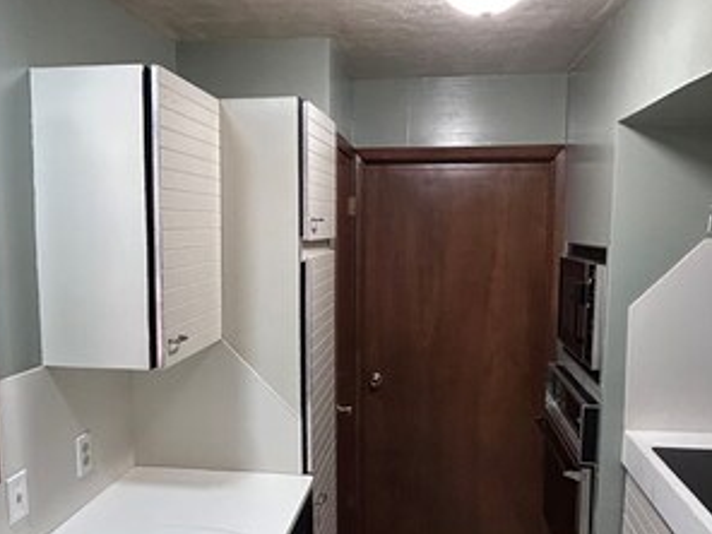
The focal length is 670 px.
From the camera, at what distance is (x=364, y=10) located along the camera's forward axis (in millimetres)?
2162

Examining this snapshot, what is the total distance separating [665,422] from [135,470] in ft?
5.75

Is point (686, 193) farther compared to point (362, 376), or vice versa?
point (362, 376)

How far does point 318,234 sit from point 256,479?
0.83 m

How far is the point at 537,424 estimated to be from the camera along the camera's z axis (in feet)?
10.4

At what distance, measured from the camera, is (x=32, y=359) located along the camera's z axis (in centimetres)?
164

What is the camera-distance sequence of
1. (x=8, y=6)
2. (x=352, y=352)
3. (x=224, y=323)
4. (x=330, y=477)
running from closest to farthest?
1. (x=8, y=6)
2. (x=224, y=323)
3. (x=330, y=477)
4. (x=352, y=352)

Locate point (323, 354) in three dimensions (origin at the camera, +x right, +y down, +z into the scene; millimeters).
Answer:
(-113, 311, 2323)

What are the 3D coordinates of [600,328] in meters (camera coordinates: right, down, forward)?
(0.82, 0.21, 2.24)

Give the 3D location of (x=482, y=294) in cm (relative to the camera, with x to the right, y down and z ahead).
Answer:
(61, 14, 321)

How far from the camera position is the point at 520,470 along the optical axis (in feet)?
10.7

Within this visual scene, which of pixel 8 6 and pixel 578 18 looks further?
pixel 578 18

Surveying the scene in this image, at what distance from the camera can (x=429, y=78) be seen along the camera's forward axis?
312 cm

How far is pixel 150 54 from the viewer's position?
2.32 m

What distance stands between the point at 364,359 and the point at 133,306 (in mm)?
1867

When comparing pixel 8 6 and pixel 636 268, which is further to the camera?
pixel 636 268

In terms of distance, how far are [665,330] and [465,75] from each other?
1.52 metres

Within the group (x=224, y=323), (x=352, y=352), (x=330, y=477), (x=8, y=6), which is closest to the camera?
(x=8, y=6)

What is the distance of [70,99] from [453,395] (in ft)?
7.49

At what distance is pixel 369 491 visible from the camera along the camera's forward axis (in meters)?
3.37

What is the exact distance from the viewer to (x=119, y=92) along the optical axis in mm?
1555

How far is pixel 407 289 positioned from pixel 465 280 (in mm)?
283

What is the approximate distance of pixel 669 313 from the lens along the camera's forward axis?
213 centimetres
